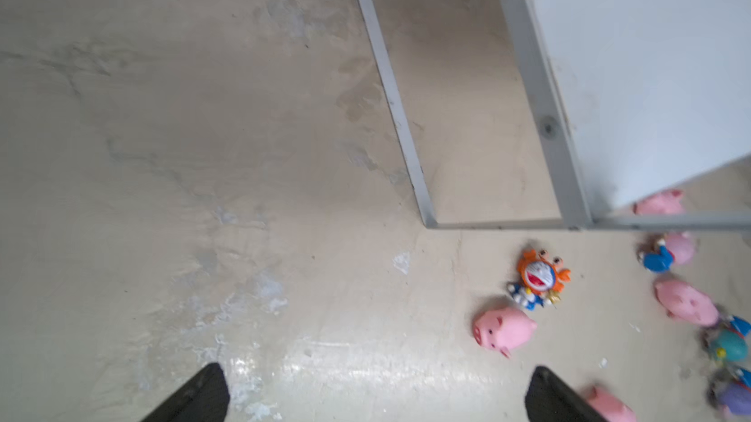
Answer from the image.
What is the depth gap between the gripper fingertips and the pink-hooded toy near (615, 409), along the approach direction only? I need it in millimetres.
Still 107 millimetres.
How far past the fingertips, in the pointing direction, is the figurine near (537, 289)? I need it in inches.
Around 5.7 inches to go.
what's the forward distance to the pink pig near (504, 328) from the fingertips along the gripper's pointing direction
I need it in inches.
That'd be 4.7 inches.
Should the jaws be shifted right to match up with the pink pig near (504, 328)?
Yep.
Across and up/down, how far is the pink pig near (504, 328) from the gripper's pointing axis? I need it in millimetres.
The alignment correction needed for the pink pig near (504, 328) in the gripper's own frame is 104 millimetres to the right and 105 millimetres down.
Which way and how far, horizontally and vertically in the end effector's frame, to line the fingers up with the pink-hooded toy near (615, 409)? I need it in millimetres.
Shift 216 millimetres to the right and 186 millimetres down.
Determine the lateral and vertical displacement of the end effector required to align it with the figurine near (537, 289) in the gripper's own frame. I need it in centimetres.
To line the gripper up with the figurine near (537, 289) in its own frame, it should move 13.9 centimetres to the right and 8.7 centimetres down.
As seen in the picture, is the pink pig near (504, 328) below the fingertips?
Nope.
